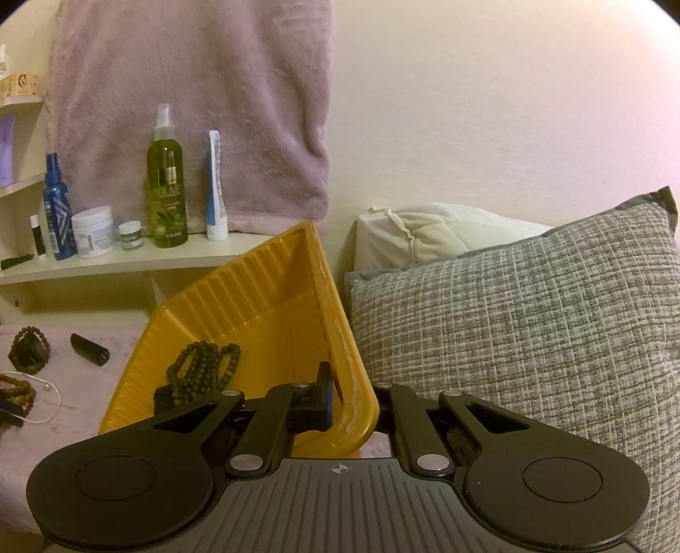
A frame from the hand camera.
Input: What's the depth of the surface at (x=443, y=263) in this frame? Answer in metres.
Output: 0.323 m
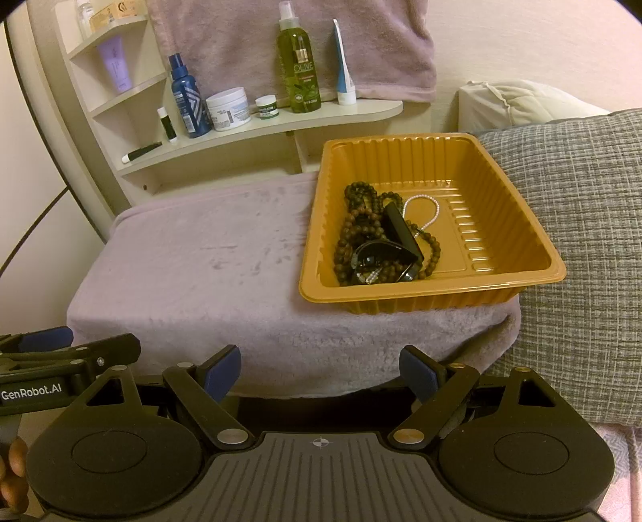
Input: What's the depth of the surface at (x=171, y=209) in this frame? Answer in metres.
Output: 0.462 m
